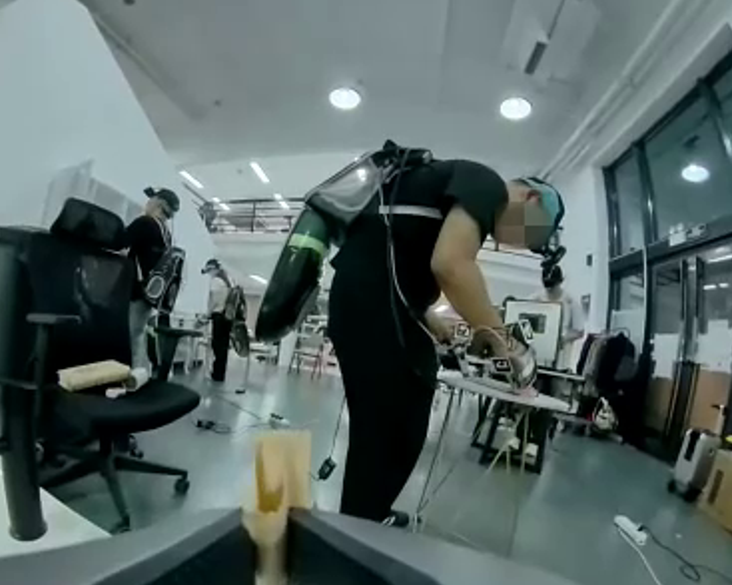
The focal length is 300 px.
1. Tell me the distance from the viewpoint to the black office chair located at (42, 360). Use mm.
511 mm
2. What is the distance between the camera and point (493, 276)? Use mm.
5868 mm
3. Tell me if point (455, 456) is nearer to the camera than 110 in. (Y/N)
Y
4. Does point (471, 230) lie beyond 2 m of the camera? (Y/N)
N
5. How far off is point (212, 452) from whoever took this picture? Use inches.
52.9 in
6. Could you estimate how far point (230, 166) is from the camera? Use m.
6.426 m
